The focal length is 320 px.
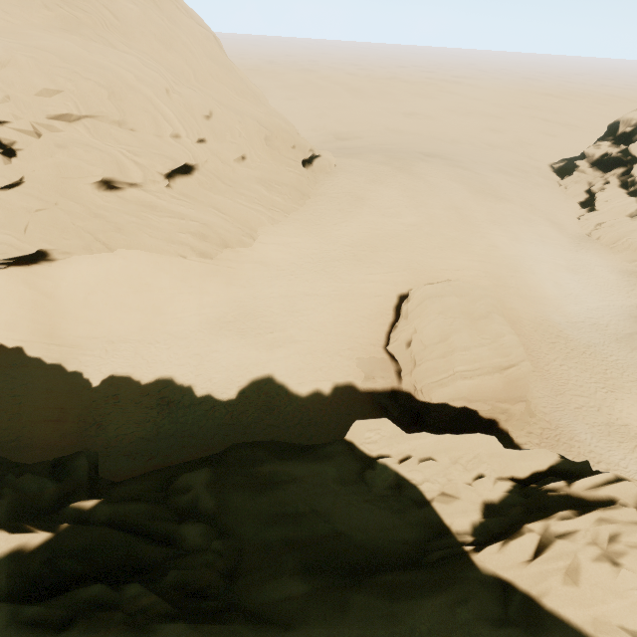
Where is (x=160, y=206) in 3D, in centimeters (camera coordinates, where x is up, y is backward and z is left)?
(859, -2444, 1210)

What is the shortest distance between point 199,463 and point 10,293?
18.9 m

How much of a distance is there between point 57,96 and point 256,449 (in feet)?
81.1

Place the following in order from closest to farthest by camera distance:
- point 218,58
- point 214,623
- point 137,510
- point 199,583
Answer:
point 214,623 < point 199,583 < point 137,510 < point 218,58

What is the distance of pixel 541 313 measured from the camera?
97.0 feet

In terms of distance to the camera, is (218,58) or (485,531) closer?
(485,531)

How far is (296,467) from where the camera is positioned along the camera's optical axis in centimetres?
1102

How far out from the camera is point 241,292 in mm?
25281

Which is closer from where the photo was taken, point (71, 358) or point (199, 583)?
point (199, 583)

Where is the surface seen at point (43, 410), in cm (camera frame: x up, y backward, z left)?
(-525, -1816, 1569)

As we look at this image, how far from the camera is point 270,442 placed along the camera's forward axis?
40.7 ft

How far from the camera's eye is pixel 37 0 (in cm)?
2083

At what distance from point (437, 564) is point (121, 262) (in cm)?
2492

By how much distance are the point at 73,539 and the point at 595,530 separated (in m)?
12.8

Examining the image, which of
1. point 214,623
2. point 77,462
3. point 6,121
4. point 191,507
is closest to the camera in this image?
point 214,623

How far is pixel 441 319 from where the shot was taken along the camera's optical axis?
69.4 feet

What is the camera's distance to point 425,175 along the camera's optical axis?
41.5 m

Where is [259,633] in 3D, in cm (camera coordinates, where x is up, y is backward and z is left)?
(-666, -674, 125)

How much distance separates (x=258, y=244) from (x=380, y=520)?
906 inches

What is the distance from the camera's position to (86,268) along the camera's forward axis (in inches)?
879

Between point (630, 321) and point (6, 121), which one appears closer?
point (6, 121)

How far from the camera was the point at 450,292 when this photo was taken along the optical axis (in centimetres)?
2219

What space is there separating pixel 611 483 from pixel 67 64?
34.3m
